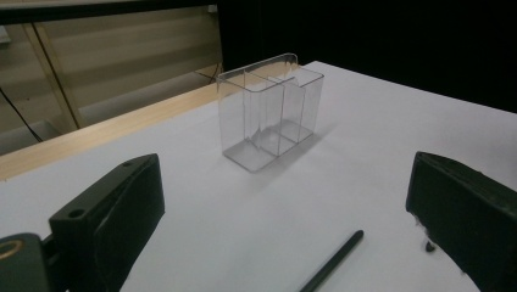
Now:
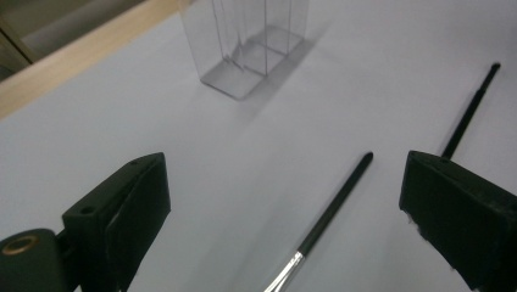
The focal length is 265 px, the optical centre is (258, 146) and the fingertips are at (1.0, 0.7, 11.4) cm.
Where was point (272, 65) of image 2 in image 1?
[284, 149]
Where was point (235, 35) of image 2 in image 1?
[257, 123]
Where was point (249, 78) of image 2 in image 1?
[263, 157]
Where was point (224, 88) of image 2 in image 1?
[241, 161]
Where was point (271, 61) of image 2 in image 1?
[283, 146]
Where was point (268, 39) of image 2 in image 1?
[283, 129]
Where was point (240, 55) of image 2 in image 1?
[258, 138]
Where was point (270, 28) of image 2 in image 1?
[285, 121]
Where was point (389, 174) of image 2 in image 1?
[377, 252]
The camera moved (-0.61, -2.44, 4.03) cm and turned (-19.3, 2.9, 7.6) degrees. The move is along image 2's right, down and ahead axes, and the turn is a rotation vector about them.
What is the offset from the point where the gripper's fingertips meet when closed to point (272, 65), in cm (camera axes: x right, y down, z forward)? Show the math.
Match in image 1: (284, 149)
Lens distortion: small, but there's too little parallax to triangulate reliably
Estimated depth ≈ 27.3 cm
Right of the camera = (x − centre x) × depth ÷ focal length = (272 − 258) × 27.3 ÷ 265 = 1.4 cm
Down from the camera = (y − centre y) × depth ÷ focal length = (65 − 146) × 27.3 ÷ 265 = -8.3 cm
Offset = (right, down, depth) − fingertips = (1.4, -8.3, 27.3) − (1.0, 0.7, 11.4) = (0.4, -9.0, 15.9) cm
Between the fingers? no
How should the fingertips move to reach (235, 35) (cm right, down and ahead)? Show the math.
Match in image 1: (257, 123)
Lens distortion: small
Corrected for the turn = (257, 123) rotated by (19.3, -2.9, -7.6) degrees = (233, 28)
Parallax in y = 28 − 35 = -7 px, too small to triangulate
Estimated depth ≈ 20.5 cm
Right of the camera = (x − centre x) × depth ÷ focal length = (235 − 258) × 20.5 ÷ 265 = -1.8 cm
Down from the camera = (y − centre y) × depth ÷ focal length = (35 − 146) × 20.5 ÷ 265 = -8.6 cm
Offset = (right, down, depth) − fingertips = (-1.8, -8.6, 20.5) − (1.0, 0.7, 11.4) = (-2.8, -9.3, 9.1) cm
Between the fingers? no
